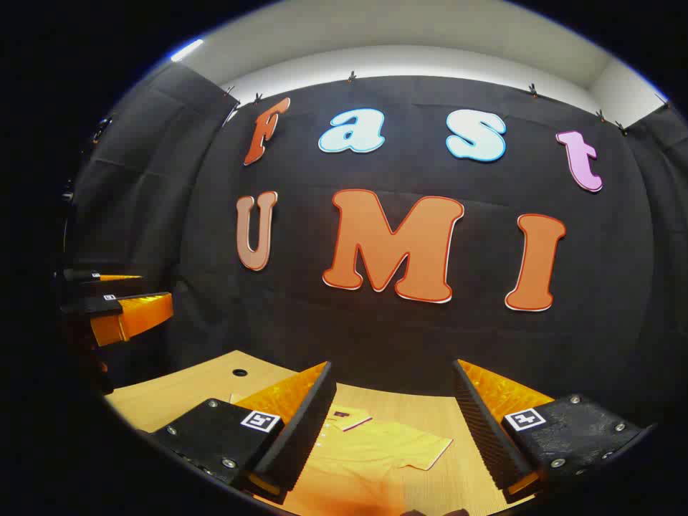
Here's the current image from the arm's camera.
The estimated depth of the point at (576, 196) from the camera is 15in.
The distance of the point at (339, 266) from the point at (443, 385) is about 20in.
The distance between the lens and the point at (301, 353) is 27in.
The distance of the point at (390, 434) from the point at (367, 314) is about 14in.
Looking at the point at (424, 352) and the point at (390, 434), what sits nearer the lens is the point at (390, 434).
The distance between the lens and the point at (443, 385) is 21in.
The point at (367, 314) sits 24in from the camera.
